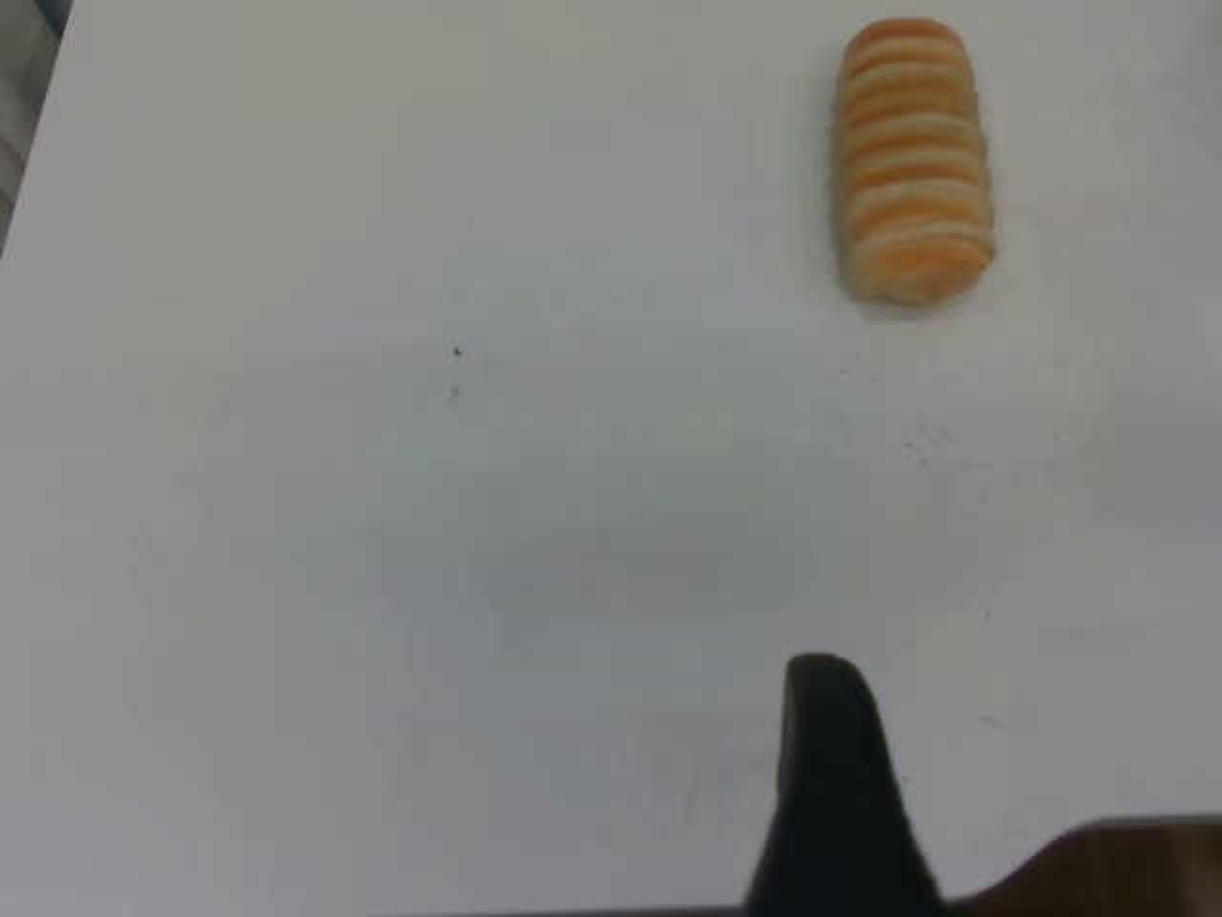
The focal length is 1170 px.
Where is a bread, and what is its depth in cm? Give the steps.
Location: (913, 209)
Edge pixels: (836, 166), (985, 158)
Span in the image = sqrt((985 - 836)**2 + (166 - 158)**2) = 149 px
True span ~ 6.2 cm
Distance from the camera = focal length * true span / span in the image = 1170 * 6.2 / 149 = 48.7 cm
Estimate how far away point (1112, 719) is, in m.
0.42
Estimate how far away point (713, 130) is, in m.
0.55
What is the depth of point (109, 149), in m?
0.55
